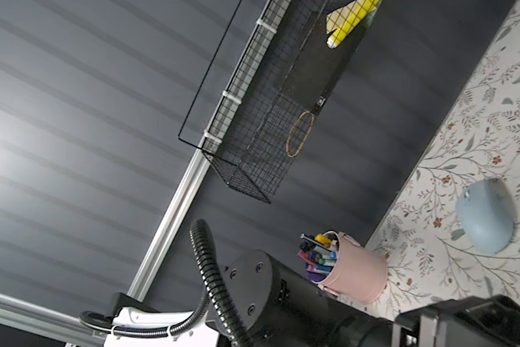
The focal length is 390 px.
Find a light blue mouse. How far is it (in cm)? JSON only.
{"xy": [486, 221], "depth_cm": 53.7}
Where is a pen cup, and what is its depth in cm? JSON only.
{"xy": [360, 271], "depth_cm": 68.9}
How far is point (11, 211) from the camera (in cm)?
68.4
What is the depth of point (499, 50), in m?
0.68
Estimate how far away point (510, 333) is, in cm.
19.8
